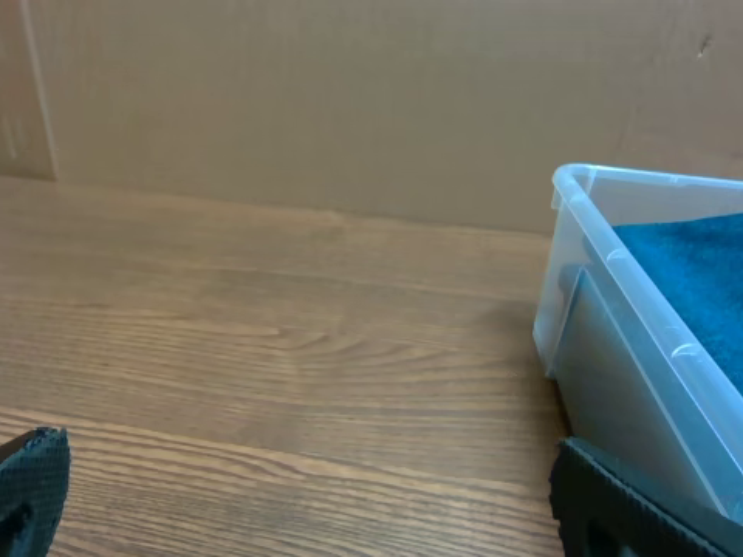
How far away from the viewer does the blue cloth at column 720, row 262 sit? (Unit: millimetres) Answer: Approx. 285mm.
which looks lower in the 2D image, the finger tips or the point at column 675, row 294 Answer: The finger tips.
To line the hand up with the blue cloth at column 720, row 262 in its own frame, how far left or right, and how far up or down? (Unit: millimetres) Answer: Right by 237mm, down by 44mm.
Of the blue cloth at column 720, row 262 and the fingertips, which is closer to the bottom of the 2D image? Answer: The fingertips.
